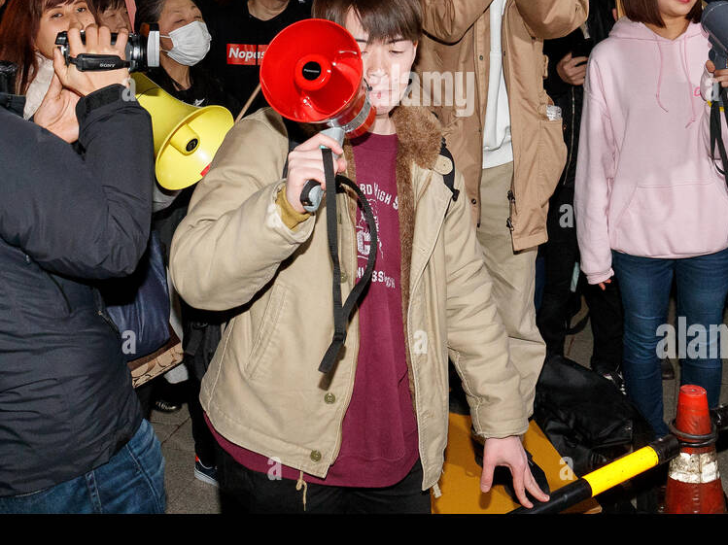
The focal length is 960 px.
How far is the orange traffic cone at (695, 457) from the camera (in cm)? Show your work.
Endpoints: (696, 385), (695, 514)
Actual span ≈ 31.8 cm
Span in the image = sqrt((696 - 695)^2 + (514 - 385)^2) = 129 px
Depth = focal length * actual span / span in the image = 960 * 31.8 / 129 = 236.7 cm
